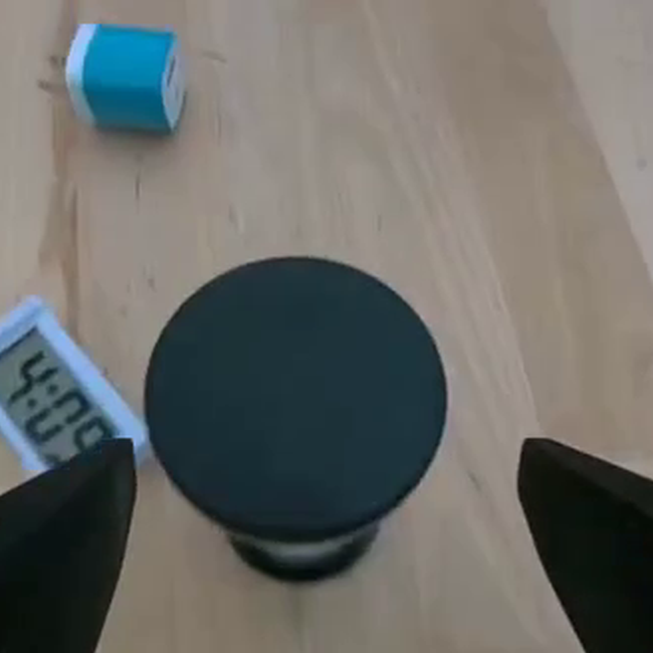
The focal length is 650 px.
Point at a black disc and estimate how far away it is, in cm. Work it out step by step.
Pixel: (293, 377)
Opposite edges: (146, 399), (444, 399)
Size in the image = 444 - 146 = 298 px
Actual size ~ 5.0 cm
Distance from the camera = focal length * actual size / size in the image = 650 * 5.0 / 298 = 10.9 cm
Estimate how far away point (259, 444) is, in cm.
10.6
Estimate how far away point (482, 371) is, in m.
0.198
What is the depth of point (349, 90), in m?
0.243
